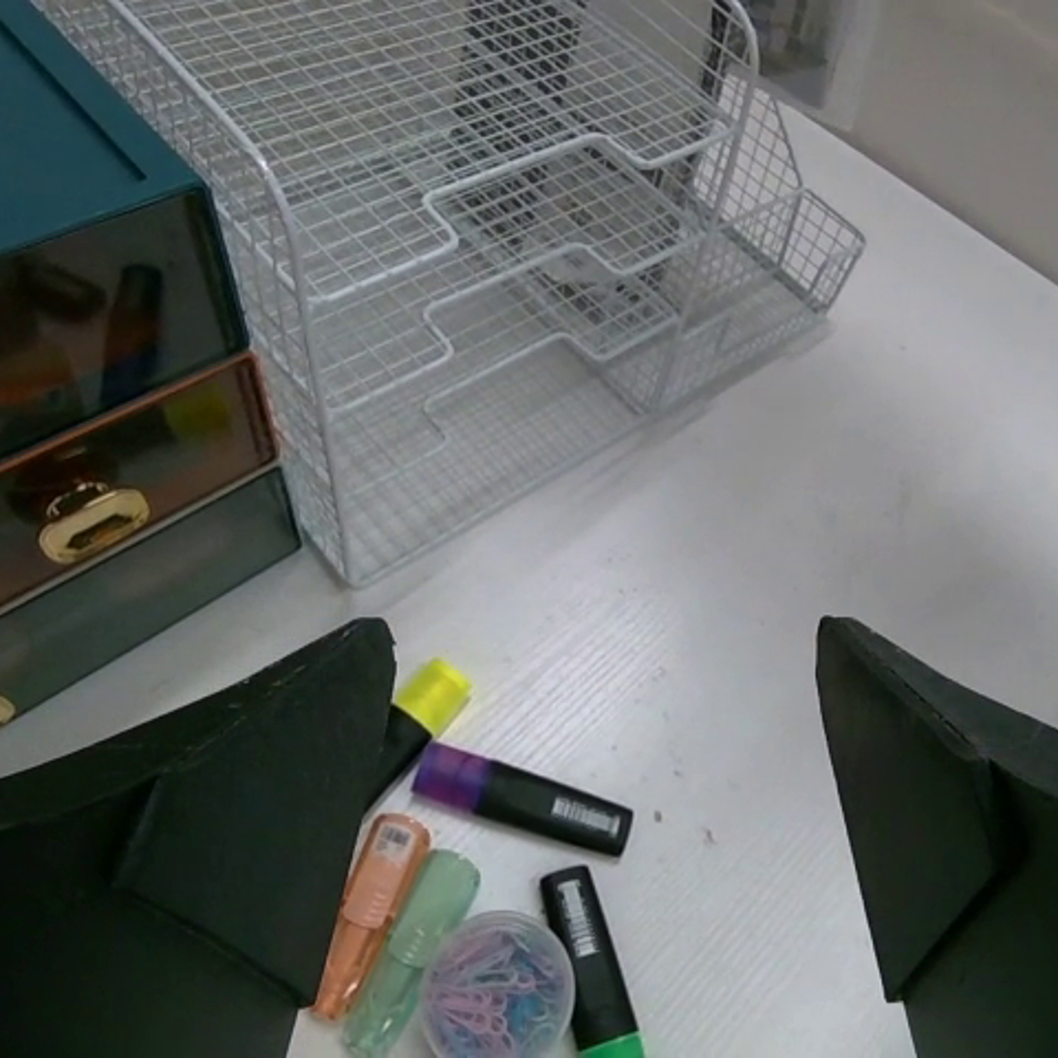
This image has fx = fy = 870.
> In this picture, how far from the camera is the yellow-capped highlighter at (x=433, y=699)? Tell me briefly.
About 422 mm.
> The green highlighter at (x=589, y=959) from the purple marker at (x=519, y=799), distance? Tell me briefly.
About 77 mm, straight-line.
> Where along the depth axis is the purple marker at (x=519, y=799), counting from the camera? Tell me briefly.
I'd say 405 mm.
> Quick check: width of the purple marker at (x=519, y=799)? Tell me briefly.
I'd put it at 25 mm.
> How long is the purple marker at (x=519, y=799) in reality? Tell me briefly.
Around 103 mm, longest side.
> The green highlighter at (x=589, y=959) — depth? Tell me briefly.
The depth is 374 mm.
